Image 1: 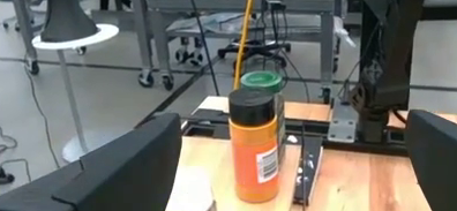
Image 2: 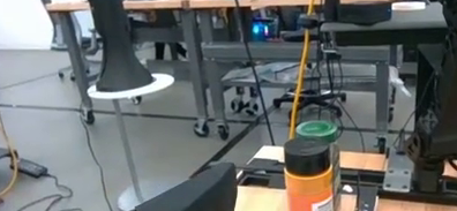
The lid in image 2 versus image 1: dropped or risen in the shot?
Dropped

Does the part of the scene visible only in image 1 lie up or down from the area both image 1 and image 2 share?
Down

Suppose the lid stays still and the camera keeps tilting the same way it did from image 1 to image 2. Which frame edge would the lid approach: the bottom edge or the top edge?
The bottom edge

